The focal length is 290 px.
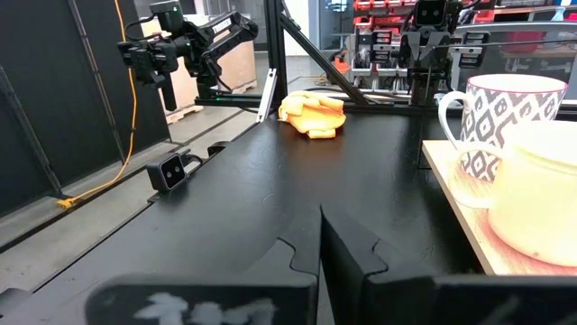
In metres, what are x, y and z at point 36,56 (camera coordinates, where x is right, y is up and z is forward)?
(-1.439, 0.608, 1.643)

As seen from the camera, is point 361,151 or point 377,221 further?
point 361,151

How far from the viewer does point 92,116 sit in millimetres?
1978

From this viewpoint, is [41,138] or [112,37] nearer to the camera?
[41,138]

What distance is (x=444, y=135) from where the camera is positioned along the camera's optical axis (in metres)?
0.54

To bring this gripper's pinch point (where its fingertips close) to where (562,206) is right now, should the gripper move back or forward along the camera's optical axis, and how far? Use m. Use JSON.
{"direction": "forward", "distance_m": 0.083}

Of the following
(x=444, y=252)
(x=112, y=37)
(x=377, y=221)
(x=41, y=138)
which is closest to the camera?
(x=444, y=252)

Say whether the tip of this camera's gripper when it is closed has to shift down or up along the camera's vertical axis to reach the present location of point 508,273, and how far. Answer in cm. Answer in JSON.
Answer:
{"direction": "down", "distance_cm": 6.3}

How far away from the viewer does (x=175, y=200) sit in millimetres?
406

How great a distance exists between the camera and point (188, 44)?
2.458 ft

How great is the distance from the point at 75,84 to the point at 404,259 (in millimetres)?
2323

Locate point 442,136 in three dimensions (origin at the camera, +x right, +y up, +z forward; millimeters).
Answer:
(281, 50, 539)

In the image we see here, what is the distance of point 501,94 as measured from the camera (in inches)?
10.81

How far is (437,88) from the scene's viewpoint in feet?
2.12

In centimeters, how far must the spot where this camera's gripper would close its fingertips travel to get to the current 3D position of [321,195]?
29.3

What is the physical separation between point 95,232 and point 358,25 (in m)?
2.10

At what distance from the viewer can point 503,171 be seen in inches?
8.75

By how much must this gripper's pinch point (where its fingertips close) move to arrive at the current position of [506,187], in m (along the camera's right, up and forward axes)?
(0.153, 0.001, 0.111)

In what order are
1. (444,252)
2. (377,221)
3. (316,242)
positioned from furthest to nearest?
(377,221), (444,252), (316,242)

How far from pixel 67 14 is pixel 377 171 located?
2.17 m

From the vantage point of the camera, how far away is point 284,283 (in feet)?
0.12

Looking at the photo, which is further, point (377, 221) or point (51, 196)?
point (51, 196)

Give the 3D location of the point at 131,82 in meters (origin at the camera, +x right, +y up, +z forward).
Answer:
(-1.201, 0.612, 2.194)

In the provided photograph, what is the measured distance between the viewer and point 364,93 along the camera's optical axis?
2.485 feet

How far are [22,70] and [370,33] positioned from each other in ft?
6.96

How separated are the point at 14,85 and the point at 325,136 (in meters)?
1.91

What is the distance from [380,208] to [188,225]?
0.24 m
